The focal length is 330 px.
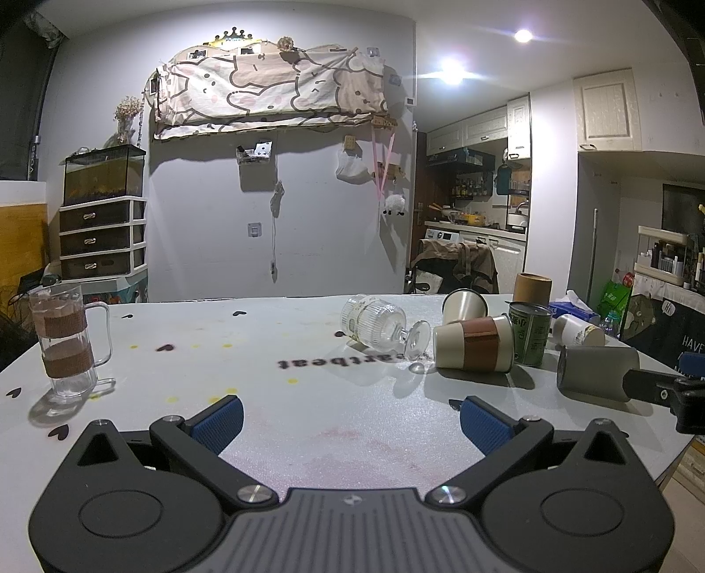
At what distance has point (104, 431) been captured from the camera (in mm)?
72

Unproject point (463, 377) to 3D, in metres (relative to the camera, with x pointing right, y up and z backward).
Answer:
(0.147, -0.074, -0.412)

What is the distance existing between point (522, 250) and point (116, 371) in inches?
90.74

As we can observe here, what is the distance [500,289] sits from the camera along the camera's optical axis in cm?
227.1

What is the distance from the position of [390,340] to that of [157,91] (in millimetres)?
1332

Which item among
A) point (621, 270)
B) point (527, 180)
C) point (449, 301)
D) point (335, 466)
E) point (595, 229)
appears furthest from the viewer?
point (527, 180)

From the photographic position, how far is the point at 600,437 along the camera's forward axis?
0.234 feet

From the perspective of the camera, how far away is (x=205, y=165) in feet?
3.605

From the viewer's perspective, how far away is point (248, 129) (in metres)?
1.064

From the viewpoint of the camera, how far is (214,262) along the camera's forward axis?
1236mm

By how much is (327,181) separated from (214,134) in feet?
1.654

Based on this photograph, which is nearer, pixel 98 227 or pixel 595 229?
pixel 98 227

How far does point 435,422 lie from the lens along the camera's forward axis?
1.045 ft

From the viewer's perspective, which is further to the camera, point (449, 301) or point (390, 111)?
point (390, 111)

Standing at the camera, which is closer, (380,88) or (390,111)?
(380,88)

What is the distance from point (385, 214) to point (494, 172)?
7.220 ft

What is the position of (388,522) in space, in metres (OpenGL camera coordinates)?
(0.007, -0.037, -0.053)

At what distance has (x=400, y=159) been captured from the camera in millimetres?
1271

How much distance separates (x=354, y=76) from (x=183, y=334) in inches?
47.78

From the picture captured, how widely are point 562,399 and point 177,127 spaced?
4.674ft

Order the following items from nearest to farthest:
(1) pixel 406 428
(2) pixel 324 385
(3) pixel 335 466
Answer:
(3) pixel 335 466
(1) pixel 406 428
(2) pixel 324 385

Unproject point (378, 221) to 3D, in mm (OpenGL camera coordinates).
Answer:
(113, 423, -1341)

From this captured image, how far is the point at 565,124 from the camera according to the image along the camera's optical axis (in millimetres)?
1400
